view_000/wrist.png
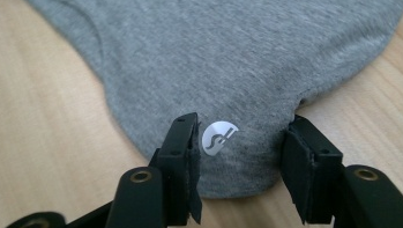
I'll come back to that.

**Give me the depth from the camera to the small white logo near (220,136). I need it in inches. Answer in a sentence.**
The small white logo near (220,136) has a depth from the camera of 4 in.

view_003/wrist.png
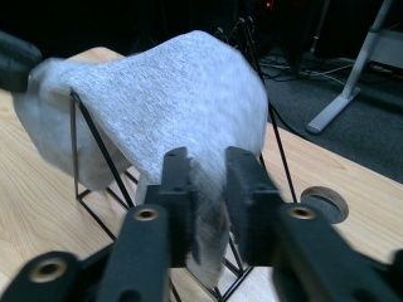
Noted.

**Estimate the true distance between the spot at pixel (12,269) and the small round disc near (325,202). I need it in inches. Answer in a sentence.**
A string stretched from the spot at pixel (12,269) to the small round disc near (325,202) would measure 13 in.

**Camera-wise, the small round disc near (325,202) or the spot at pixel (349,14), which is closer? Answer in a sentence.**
Between the small round disc near (325,202) and the spot at pixel (349,14), the lens is nearest to the small round disc near (325,202).

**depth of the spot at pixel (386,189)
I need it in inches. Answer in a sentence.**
Along the camera's viewing axis, the spot at pixel (386,189) is 13 in out.

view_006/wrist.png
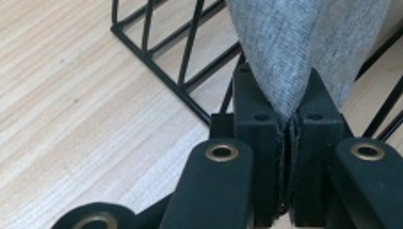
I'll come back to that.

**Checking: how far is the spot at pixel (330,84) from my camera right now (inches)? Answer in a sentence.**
The picture puts the spot at pixel (330,84) at a depth of 6 in.

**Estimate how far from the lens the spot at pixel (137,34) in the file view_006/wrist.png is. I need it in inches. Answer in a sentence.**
The distance between the camera and the spot at pixel (137,34) in the file view_006/wrist.png comes out to 10 in.

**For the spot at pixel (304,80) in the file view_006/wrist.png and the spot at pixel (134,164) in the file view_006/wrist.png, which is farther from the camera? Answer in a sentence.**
Between the spot at pixel (304,80) in the file view_006/wrist.png and the spot at pixel (134,164) in the file view_006/wrist.png, the more distant from the lens is the spot at pixel (134,164) in the file view_006/wrist.png.

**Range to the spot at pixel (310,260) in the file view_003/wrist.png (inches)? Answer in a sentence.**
The camera sees the spot at pixel (310,260) in the file view_003/wrist.png at a depth of 2 in.

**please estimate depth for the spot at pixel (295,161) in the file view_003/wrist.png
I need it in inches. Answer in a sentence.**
In camera coordinates, the spot at pixel (295,161) in the file view_003/wrist.png has a depth of 14 in.

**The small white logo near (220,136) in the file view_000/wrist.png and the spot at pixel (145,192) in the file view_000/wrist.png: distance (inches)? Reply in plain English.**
Straight-line distance, the small white logo near (220,136) in the file view_000/wrist.png to the spot at pixel (145,192) in the file view_000/wrist.png: 2 in.

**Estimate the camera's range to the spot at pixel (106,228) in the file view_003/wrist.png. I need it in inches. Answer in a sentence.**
Seen from the camera, the spot at pixel (106,228) in the file view_003/wrist.png lies at a depth of 11 in.

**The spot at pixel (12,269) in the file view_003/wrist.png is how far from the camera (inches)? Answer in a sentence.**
The distance from the camera to the spot at pixel (12,269) in the file view_003/wrist.png is 10 in.

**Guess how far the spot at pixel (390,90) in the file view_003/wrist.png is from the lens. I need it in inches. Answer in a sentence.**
From where the picture was taken, the spot at pixel (390,90) in the file view_003/wrist.png is about 65 in away.

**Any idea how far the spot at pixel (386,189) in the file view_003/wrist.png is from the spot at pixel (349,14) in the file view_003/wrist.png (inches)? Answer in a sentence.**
Between the spot at pixel (386,189) in the file view_003/wrist.png and the spot at pixel (349,14) in the file view_003/wrist.png, the distance is 67 in.

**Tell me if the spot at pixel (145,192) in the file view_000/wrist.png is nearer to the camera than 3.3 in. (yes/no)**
yes

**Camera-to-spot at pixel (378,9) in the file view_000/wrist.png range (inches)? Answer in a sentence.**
The spot at pixel (378,9) in the file view_000/wrist.png appears at a camera distance of 6 in.

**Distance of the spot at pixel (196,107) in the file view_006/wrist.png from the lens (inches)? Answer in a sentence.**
In camera coordinates, the spot at pixel (196,107) in the file view_006/wrist.png has a depth of 8 in.

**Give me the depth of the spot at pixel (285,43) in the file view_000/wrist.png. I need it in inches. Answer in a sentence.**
The camera sees the spot at pixel (285,43) in the file view_000/wrist.png at a depth of 6 in.

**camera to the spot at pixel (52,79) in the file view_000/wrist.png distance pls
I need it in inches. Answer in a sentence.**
The spot at pixel (52,79) in the file view_000/wrist.png has a depth from the camera of 7 in.

